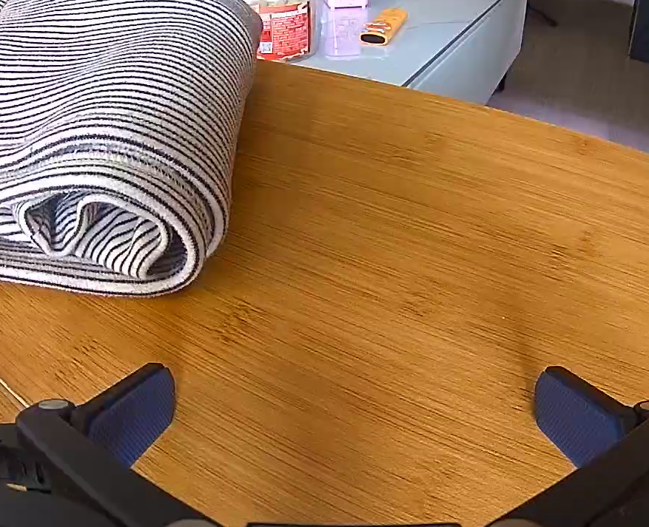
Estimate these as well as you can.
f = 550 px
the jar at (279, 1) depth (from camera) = 602 millimetres.
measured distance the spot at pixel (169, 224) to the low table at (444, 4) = 870 millimetres.
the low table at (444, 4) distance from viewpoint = 869 millimetres.
